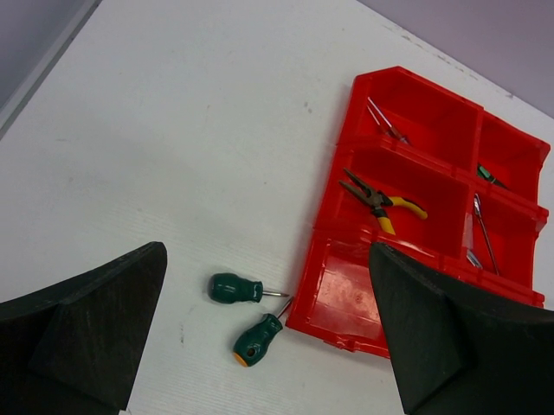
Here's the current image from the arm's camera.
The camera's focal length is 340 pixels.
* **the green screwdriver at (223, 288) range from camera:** 35.8 cm
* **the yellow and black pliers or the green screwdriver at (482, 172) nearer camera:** the yellow and black pliers
